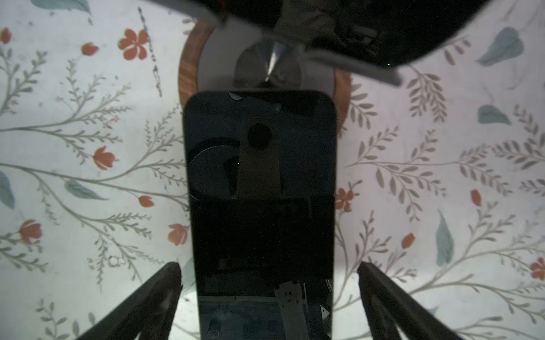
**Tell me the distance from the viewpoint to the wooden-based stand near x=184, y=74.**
Approx. 100 millimeters

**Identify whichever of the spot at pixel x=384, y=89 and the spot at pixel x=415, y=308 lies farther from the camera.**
The spot at pixel x=384, y=89

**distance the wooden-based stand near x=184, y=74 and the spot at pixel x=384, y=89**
Approx. 114 millimeters

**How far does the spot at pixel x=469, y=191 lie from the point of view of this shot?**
Approx. 118 millimeters

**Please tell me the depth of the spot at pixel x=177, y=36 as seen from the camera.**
Approx. 105 millimeters

